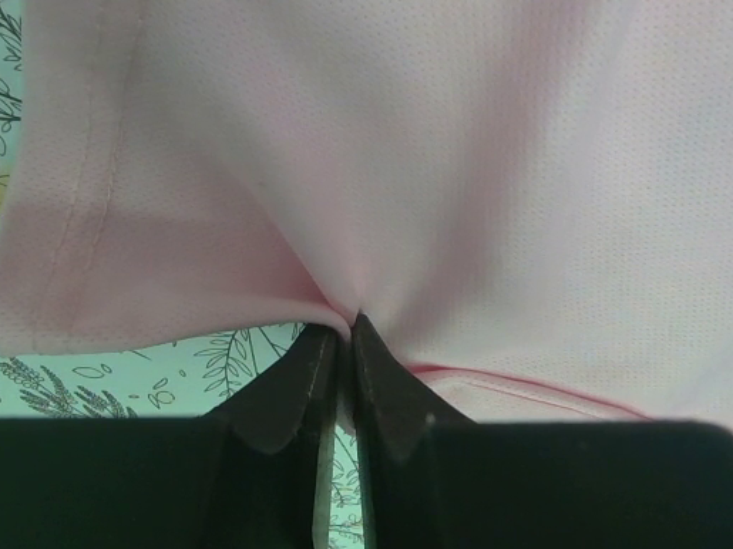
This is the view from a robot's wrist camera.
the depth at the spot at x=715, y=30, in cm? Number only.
10.5
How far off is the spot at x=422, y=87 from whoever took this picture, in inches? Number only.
4.4
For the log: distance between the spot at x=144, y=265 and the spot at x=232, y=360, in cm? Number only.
4.2
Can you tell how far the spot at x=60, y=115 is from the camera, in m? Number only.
0.111
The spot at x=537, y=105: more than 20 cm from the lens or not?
Nope.
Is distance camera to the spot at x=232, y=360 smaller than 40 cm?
Yep.
